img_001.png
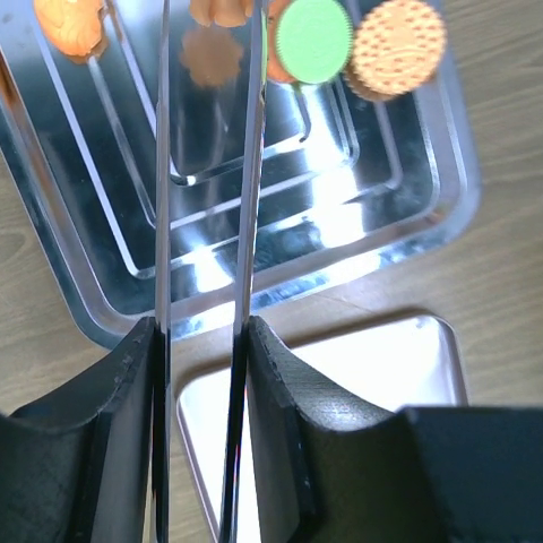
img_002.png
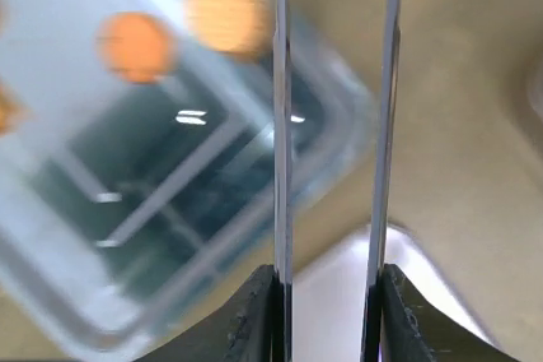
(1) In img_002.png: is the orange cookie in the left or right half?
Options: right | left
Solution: left
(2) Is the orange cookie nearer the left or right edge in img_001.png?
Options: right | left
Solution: right
